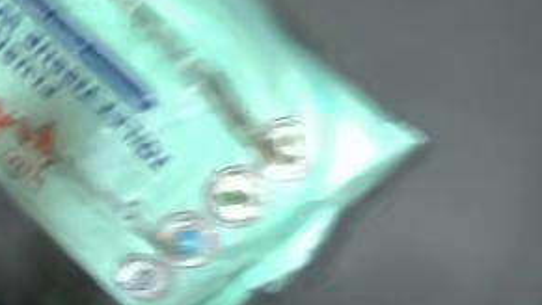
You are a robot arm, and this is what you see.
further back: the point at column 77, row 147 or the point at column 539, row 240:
point at column 539, row 240
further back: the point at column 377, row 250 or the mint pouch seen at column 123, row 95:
point at column 377, row 250
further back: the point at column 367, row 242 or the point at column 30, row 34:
point at column 367, row 242
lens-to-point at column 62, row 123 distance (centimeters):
13
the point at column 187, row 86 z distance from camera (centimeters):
13
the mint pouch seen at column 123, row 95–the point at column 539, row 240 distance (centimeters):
11
